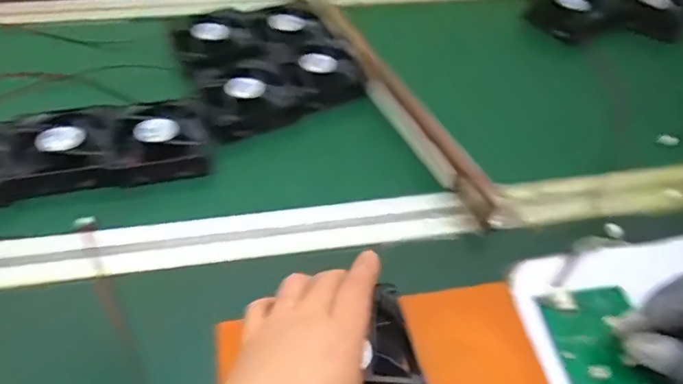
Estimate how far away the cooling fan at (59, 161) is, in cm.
44.6
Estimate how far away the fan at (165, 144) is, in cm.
45.9
